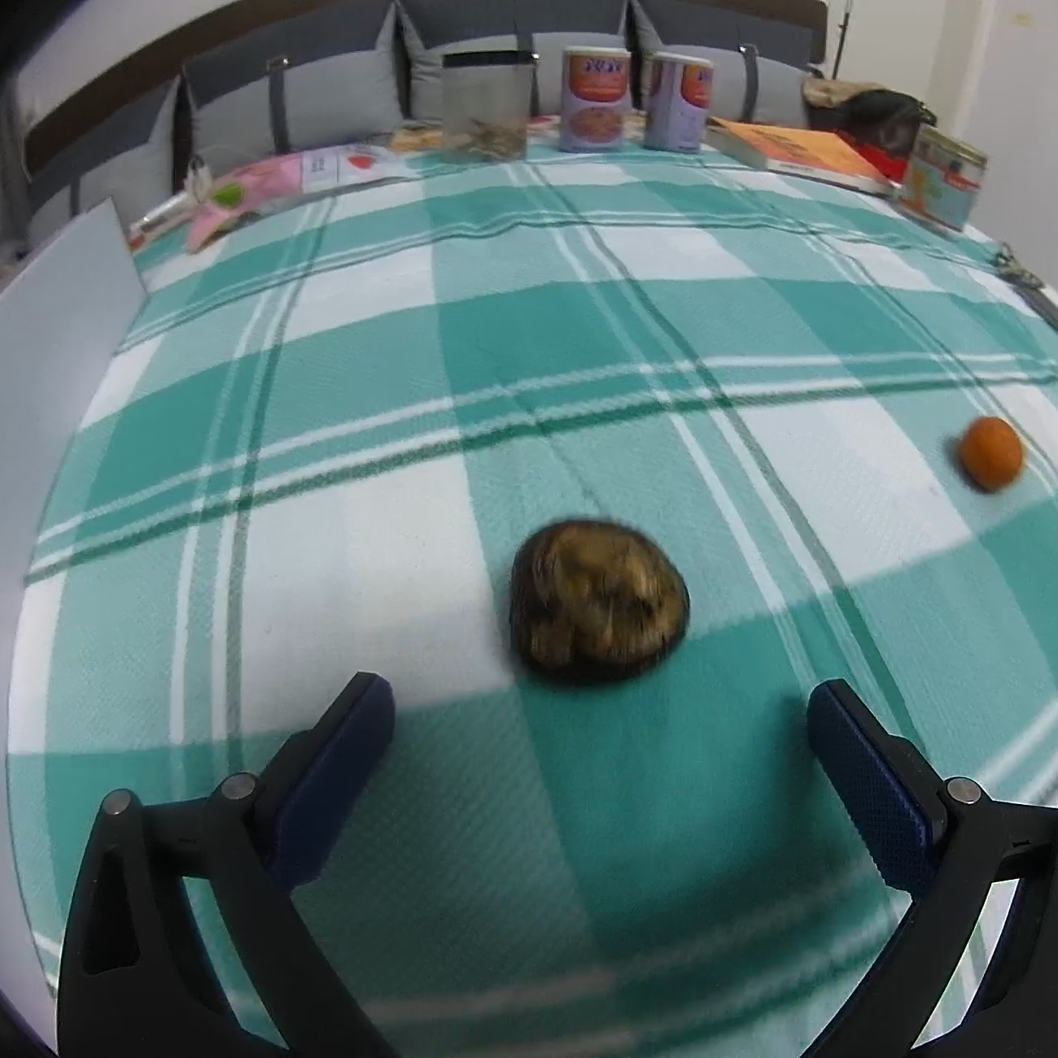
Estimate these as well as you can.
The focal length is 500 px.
Sliding the green-and-white checked cloth at [524, 343] over to the dark brown shrivelled fruit at [599, 601] would move it in the image in this vertical direction: down.
The depth of the small orange at [990, 452] relative to the dark brown shrivelled fruit at [599, 601], from the camera's perspective: farther.
Centring the small orange at [990, 452] horizontally in the photo means moving it to the left.
To reach the small orange at [990, 452], the green-and-white checked cloth at [524, 343] would have to move horizontally in the image, toward the right.
